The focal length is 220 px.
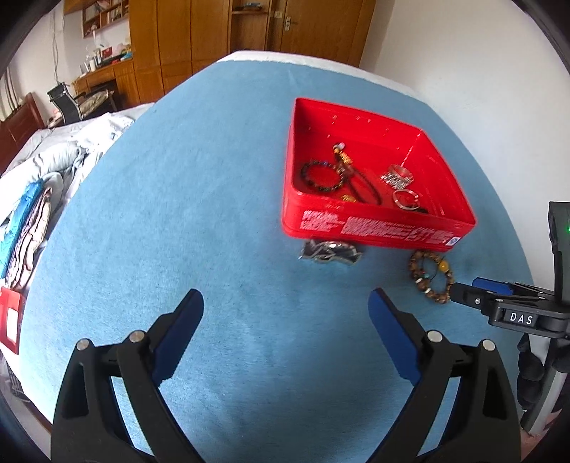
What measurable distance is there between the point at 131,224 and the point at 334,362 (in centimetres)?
26.9

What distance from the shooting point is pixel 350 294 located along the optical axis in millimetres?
208

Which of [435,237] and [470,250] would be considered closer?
[435,237]

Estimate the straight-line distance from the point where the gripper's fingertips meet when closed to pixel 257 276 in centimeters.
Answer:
8.2

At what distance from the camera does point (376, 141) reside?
14.18 inches

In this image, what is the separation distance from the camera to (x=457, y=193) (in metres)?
0.242

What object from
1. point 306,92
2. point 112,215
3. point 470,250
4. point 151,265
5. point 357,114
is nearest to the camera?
point 151,265

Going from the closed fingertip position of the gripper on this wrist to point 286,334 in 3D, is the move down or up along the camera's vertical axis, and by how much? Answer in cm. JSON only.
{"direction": "down", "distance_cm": 5.3}

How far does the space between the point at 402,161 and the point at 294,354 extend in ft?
1.232

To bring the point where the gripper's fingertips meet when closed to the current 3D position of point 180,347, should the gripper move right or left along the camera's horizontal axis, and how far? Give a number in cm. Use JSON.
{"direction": "left", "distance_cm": 4.5}

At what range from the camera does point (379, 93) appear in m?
0.626

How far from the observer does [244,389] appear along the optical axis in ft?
0.483

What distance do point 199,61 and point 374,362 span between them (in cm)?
236.6

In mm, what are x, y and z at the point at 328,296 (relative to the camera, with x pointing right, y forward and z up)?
(41, 205, -59)

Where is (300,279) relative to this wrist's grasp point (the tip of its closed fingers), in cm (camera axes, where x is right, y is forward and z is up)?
(1.4, 8.1, -0.8)

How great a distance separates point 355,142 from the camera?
36.2cm

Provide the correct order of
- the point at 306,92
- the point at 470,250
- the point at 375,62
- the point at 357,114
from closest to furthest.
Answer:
the point at 470,250, the point at 357,114, the point at 306,92, the point at 375,62

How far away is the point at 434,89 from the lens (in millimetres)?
718

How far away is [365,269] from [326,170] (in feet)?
0.515

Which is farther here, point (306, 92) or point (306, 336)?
point (306, 92)

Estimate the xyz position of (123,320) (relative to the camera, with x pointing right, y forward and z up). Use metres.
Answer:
(-0.160, 0.160, -0.084)

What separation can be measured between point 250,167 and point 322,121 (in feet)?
0.523

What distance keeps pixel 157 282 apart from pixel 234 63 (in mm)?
859

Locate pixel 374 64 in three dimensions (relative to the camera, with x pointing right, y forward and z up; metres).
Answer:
(0.818, 1.442, 1.576)

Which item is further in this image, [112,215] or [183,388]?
[112,215]

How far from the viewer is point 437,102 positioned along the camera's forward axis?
0.719 m

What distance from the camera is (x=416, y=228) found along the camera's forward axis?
213 millimetres
